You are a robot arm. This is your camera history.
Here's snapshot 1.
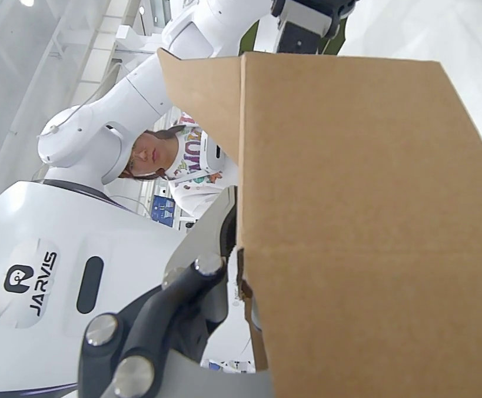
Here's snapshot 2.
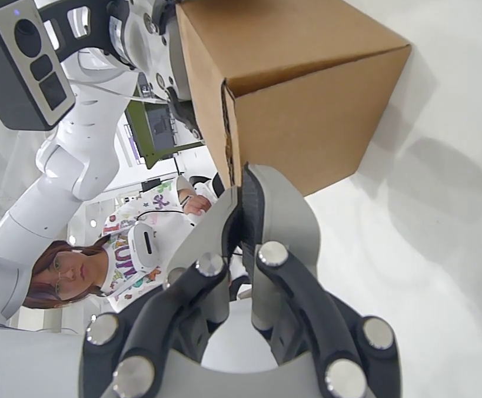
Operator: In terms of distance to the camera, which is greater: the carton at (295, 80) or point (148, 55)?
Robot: point (148, 55)
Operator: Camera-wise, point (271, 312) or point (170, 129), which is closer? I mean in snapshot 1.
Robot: point (271, 312)
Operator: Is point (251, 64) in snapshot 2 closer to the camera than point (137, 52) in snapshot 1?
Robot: yes
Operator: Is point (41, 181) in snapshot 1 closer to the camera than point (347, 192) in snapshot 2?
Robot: no
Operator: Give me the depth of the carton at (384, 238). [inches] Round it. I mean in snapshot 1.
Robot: 3 inches
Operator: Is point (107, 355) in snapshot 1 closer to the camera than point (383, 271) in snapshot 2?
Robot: yes
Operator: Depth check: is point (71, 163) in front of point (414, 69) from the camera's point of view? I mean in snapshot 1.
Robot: no
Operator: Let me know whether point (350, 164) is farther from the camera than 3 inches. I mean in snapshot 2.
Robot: yes
